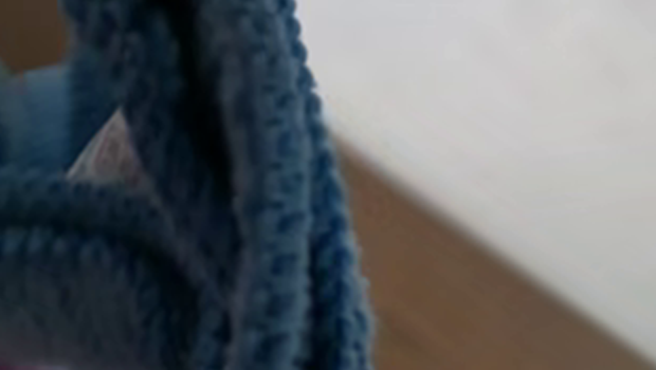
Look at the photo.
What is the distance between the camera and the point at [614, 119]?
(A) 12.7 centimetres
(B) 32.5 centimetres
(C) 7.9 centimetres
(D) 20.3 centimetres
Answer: (B)
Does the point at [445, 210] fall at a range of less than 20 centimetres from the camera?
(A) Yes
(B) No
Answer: (B)
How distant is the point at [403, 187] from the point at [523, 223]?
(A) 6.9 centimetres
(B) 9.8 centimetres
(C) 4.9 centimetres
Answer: (B)
